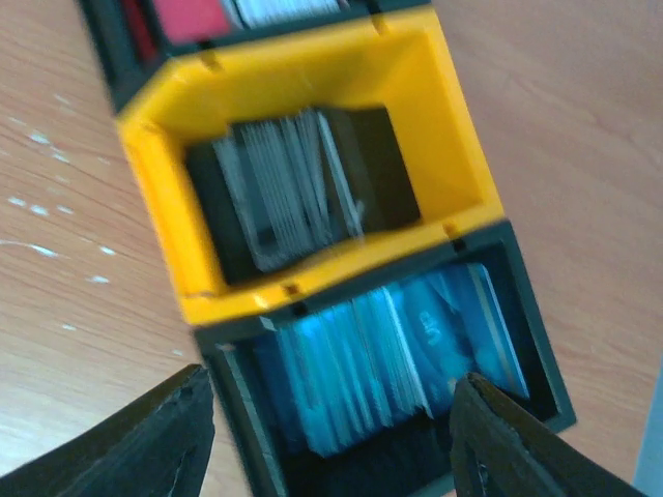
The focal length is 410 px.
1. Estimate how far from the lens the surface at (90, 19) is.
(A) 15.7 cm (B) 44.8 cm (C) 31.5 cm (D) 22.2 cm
D
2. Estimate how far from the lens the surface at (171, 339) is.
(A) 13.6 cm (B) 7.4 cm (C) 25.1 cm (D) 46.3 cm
C
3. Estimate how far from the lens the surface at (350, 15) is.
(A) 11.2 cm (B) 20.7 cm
B
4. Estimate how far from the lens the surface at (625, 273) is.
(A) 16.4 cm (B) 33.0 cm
B
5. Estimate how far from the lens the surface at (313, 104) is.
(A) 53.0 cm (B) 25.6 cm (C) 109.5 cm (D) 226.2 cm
B
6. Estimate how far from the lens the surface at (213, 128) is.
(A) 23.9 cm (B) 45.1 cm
A
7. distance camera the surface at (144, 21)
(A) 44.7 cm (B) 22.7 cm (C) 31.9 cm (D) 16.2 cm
B
